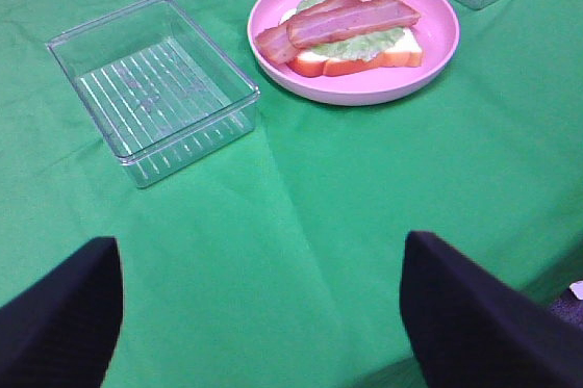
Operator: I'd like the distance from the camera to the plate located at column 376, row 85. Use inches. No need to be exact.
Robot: 20 inches
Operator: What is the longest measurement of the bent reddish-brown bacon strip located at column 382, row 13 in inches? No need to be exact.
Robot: 5 inches
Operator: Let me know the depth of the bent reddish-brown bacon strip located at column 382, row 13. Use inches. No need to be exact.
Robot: 21 inches
